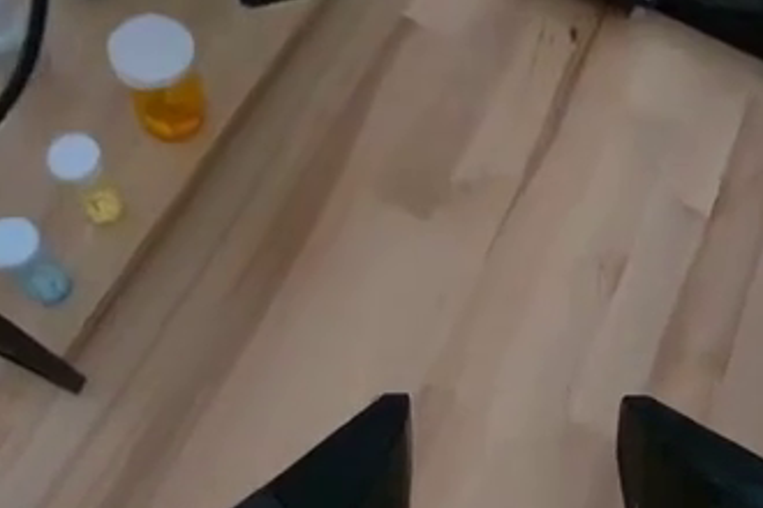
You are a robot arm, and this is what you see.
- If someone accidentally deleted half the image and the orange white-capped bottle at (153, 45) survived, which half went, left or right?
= right
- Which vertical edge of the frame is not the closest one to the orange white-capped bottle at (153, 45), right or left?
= right
